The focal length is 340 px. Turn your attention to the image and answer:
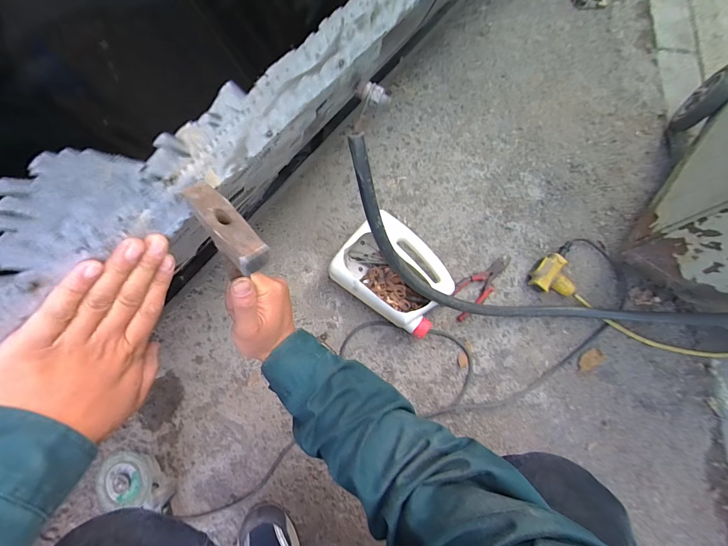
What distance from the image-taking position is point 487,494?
309mm

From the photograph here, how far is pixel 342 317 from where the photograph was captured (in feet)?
2.338

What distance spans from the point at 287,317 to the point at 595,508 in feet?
1.194

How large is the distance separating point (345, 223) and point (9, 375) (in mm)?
596

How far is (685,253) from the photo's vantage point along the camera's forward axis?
56.1 centimetres

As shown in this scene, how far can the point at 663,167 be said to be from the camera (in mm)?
800

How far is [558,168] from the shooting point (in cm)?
79.9

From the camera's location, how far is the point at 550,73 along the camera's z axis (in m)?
0.873

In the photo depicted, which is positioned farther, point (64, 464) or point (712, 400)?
point (712, 400)

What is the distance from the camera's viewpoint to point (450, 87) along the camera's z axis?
0.858 m

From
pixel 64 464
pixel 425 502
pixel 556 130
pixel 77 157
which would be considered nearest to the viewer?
pixel 77 157

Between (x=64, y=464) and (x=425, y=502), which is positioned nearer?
(x=64, y=464)

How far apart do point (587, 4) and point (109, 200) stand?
1.266 meters

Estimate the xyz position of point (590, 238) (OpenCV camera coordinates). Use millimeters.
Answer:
(514, -77, 760)

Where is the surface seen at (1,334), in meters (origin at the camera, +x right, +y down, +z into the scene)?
(-0.247, 0.042, 0.229)

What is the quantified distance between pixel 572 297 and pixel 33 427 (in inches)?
32.64

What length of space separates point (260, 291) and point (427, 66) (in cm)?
79.9

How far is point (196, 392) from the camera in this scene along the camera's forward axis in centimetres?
67.1

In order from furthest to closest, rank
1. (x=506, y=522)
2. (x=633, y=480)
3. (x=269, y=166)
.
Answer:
(x=633, y=480), (x=269, y=166), (x=506, y=522)

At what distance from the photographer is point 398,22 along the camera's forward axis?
1.226 feet

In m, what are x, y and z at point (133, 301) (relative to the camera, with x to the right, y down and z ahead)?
(-0.190, 0.023, 0.276)

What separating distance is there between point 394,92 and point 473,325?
60.8cm
